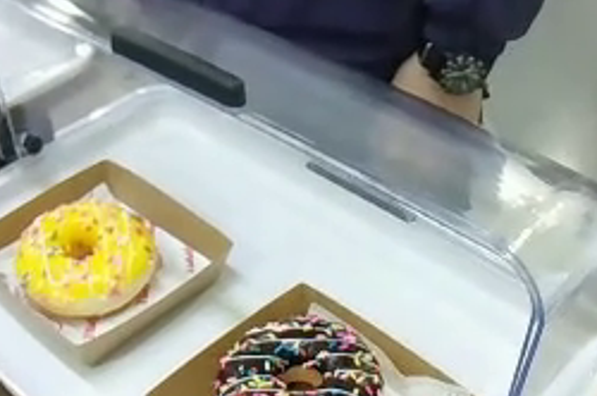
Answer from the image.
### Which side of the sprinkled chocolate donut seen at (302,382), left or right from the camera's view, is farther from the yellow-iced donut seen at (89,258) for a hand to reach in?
right

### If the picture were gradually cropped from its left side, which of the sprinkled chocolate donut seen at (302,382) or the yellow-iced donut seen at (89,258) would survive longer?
the sprinkled chocolate donut

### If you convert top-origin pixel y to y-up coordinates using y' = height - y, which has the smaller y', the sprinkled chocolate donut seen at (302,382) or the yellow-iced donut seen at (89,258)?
the sprinkled chocolate donut

